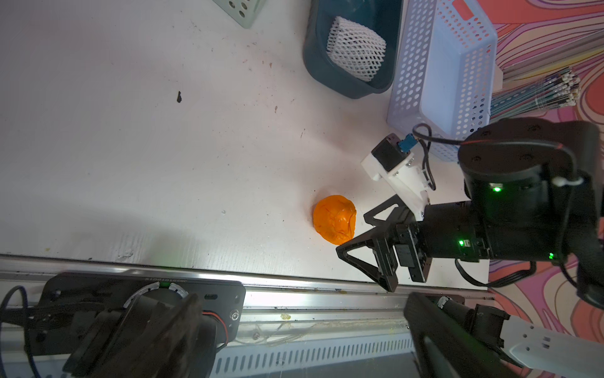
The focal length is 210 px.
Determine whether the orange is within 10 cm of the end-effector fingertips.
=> nope
